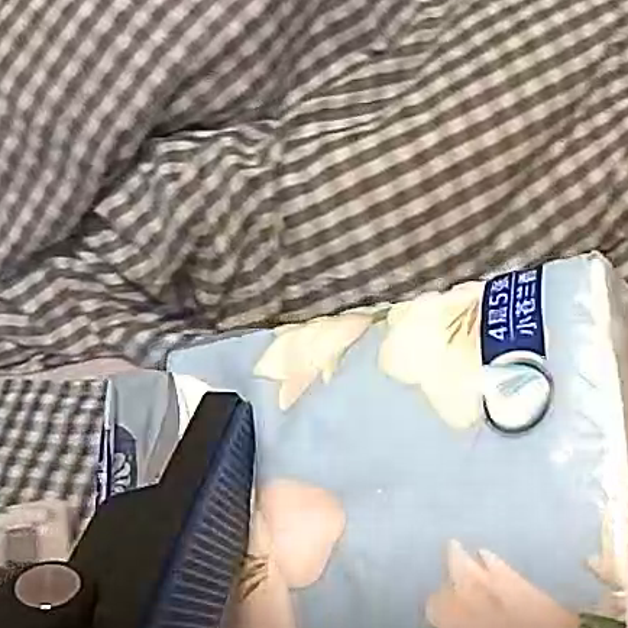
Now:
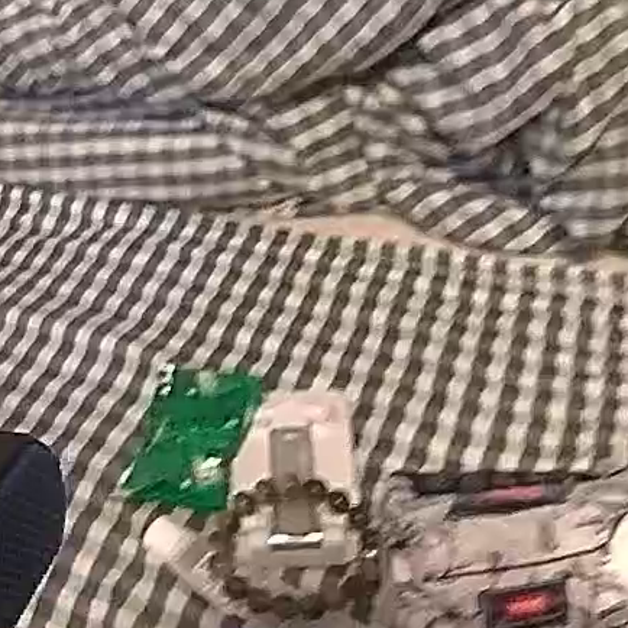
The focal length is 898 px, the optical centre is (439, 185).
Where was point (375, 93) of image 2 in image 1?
[78, 258]
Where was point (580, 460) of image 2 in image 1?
hidden
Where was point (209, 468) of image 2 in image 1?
out of view
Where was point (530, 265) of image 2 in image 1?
hidden
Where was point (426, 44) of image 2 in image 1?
[101, 212]
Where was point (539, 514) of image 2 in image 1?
hidden
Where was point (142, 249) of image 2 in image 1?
out of view
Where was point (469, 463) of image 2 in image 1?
hidden
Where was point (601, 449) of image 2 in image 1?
hidden
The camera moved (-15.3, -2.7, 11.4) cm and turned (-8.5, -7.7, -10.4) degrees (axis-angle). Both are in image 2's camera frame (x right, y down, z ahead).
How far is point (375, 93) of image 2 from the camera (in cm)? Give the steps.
In image 1: (78, 258)
Lens distortion: too large to triangulate
Depth by eye ≈ 60.5 cm
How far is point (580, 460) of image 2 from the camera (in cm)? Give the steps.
In image 1: hidden, so can't triangulate
Depth by eye ≈ 45.1 cm
